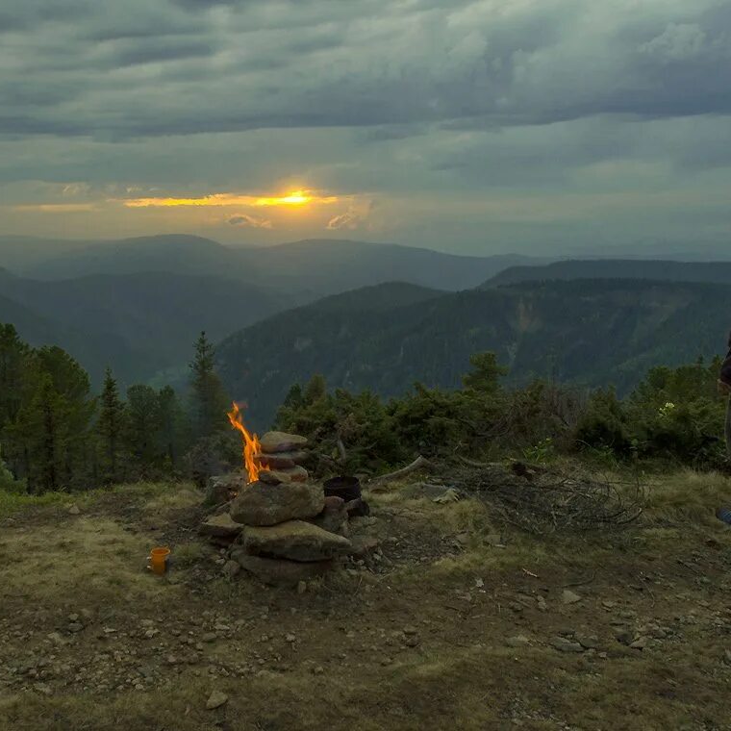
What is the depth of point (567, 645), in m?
4.805
